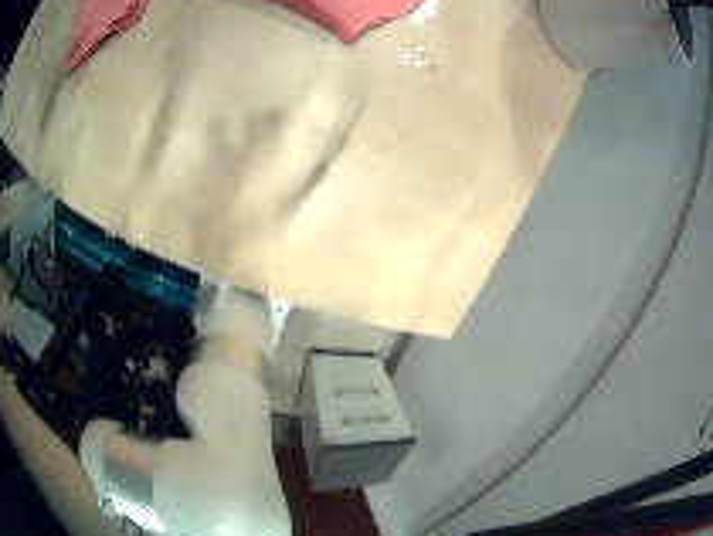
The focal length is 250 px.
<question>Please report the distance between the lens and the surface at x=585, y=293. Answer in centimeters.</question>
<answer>54.1 cm.</answer>
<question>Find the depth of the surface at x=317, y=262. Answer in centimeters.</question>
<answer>33.3 cm.</answer>
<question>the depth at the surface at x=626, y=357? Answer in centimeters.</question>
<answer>39.6 cm.</answer>
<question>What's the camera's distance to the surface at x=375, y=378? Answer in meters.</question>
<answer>1.249 m.</answer>
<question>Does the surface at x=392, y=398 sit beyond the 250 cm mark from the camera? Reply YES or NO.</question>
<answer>NO.</answer>
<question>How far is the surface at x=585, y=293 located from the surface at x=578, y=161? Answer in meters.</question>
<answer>0.471 m.</answer>
